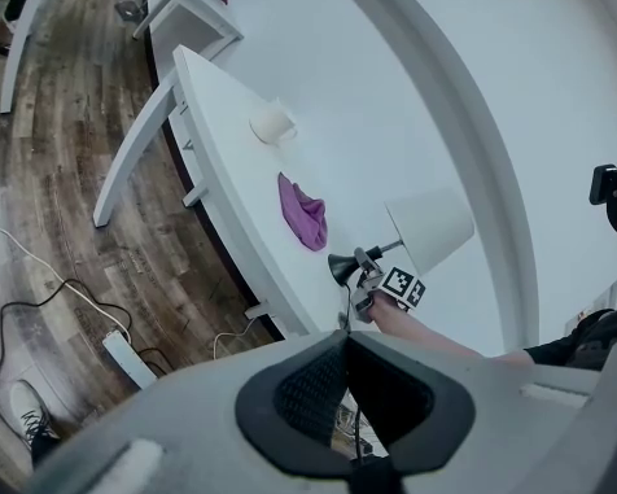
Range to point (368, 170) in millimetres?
743 mm
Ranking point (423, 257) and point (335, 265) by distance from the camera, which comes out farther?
point (335, 265)
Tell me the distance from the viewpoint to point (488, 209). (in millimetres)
618 mm
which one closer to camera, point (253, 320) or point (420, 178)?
point (420, 178)
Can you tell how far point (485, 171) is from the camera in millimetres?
582 mm
